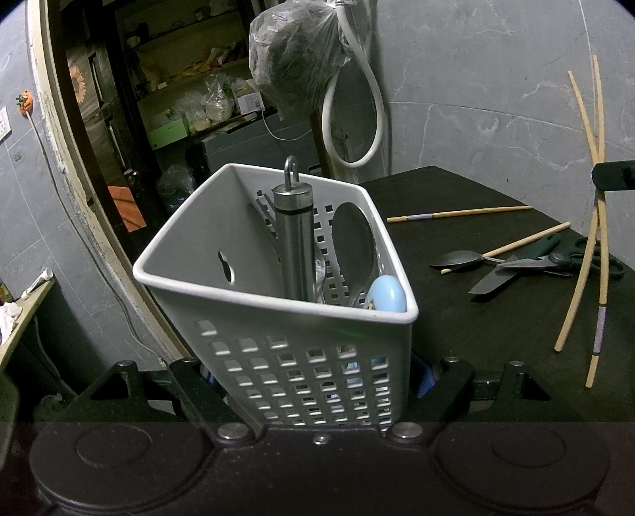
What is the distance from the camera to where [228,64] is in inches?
57.63

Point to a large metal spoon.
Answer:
(353,242)

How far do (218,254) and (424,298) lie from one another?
220mm

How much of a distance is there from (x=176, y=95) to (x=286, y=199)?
2010 mm

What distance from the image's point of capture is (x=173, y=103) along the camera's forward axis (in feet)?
4.97

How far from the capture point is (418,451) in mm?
55

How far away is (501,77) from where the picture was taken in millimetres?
322

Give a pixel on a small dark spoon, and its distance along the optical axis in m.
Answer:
(457, 260), 0.309 m

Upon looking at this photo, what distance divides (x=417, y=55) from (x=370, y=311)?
2.063ft

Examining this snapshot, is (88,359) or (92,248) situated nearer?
(92,248)

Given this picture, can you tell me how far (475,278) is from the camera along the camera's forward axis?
0.29m

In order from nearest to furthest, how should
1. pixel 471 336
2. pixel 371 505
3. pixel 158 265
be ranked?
pixel 371 505 < pixel 158 265 < pixel 471 336

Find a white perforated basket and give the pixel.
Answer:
[278, 349]

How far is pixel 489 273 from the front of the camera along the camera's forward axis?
0.28m

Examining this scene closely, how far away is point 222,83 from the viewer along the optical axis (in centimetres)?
154.5

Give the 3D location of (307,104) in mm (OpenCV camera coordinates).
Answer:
(-39, -388, 598)

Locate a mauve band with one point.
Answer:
(420, 217)

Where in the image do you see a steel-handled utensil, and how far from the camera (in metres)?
(296, 246), 0.136 metres

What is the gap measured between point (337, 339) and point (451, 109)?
0.56 m

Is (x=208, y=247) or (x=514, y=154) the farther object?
(x=514, y=154)

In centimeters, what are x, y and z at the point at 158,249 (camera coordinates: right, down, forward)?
(-5.4, -0.9, 8.6)

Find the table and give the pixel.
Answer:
(468, 326)

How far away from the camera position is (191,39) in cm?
131.3
